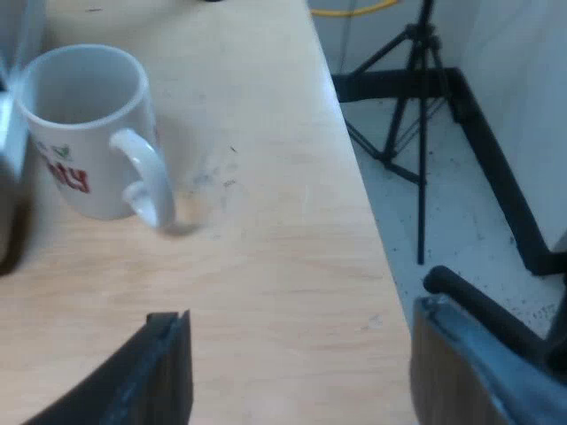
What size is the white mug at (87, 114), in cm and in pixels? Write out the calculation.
Physical span ≈ 12.3 cm
Edge pixels: (72, 45), (110, 218)
Span in pixels = √((110 - 72)² + (218 - 45)²) = 177 px
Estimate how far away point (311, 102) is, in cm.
49.9
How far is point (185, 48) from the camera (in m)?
0.534
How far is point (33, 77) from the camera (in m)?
0.360
